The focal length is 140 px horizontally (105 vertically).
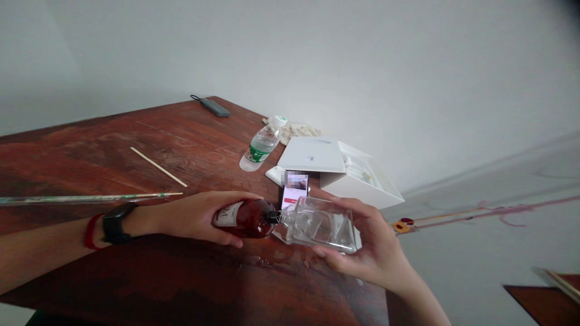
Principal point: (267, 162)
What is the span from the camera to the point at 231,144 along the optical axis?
0.51 meters

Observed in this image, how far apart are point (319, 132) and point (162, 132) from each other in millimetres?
774

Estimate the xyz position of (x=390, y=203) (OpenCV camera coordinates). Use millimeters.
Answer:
(390, 174, 450)

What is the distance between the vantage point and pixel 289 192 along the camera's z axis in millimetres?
386

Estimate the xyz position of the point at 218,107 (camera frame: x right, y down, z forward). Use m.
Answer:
(-0.223, -0.328, 0.637)

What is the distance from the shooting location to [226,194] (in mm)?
223

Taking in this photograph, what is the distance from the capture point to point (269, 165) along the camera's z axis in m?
0.48

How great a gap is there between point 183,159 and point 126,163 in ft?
0.36

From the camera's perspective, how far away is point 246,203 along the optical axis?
218mm

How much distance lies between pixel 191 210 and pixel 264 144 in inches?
9.27

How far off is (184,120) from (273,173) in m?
0.41

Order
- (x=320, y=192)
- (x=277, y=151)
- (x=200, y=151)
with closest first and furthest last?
(x=200, y=151)
(x=320, y=192)
(x=277, y=151)

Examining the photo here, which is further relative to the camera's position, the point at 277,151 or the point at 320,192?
the point at 277,151

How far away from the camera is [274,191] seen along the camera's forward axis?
1.334 ft

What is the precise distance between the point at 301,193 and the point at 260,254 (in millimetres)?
201

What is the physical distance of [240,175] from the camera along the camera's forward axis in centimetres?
40.5

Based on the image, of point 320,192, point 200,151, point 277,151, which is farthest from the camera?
point 277,151

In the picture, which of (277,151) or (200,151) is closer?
(200,151)

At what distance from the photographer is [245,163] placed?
0.42m

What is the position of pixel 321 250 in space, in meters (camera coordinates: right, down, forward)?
(0.059, 0.128, 0.156)

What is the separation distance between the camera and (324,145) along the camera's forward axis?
571mm

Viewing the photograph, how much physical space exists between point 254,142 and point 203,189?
191 mm
